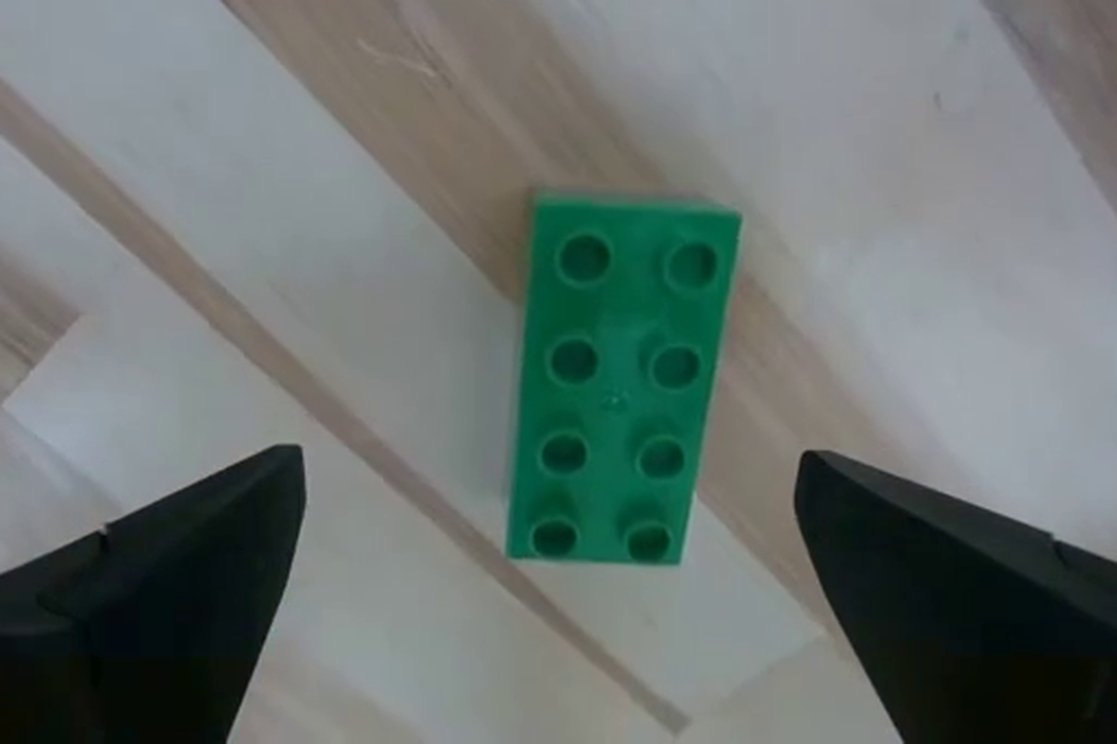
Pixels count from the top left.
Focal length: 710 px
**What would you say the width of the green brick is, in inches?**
1.2 inches or so.

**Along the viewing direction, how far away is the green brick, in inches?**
Somewhere near 4.4 inches.

